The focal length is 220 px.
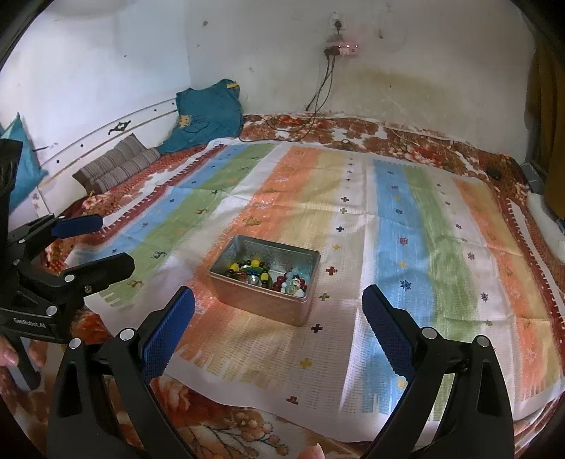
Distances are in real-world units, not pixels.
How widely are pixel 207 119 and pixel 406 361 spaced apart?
1173 mm

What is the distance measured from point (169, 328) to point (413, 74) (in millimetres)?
1205

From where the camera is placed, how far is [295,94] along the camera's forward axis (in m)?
0.998

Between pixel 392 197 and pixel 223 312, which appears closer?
pixel 223 312

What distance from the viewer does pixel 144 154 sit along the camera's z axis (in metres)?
0.800

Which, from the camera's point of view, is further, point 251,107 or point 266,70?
point 251,107

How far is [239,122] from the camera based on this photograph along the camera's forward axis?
1015 millimetres

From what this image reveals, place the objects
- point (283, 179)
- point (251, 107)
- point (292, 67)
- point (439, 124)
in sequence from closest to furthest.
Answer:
point (283, 179) < point (439, 124) < point (292, 67) < point (251, 107)

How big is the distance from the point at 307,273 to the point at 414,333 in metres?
0.279

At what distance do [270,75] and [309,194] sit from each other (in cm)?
87.6

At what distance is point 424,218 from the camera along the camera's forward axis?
0.459 metres

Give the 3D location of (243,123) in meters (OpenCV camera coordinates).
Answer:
(-0.204, -0.573, 1.046)

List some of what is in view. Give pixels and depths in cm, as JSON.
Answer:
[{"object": "beads", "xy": [266, 273], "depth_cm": 35.3}]

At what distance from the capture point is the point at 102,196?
0.587 metres

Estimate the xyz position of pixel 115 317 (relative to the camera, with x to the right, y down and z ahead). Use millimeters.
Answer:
(-276, 143, 259)

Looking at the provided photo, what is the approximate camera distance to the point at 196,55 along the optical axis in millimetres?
986

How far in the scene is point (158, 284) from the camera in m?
0.333

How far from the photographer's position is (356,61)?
0.768 meters
